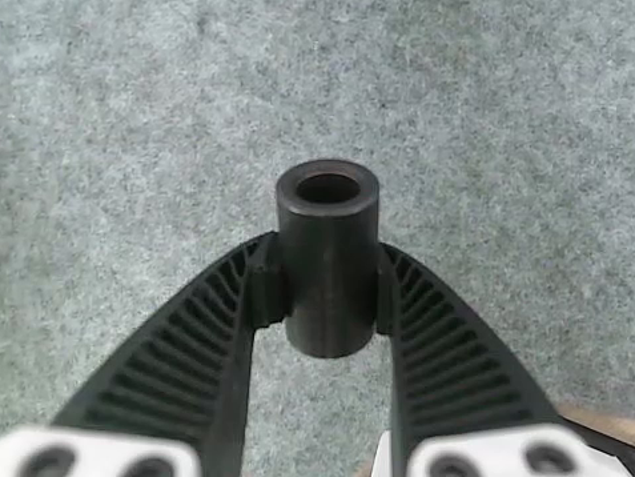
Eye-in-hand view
the black sleeve length estimate: 43 mm.
object width the black sleeve: 19 mm.
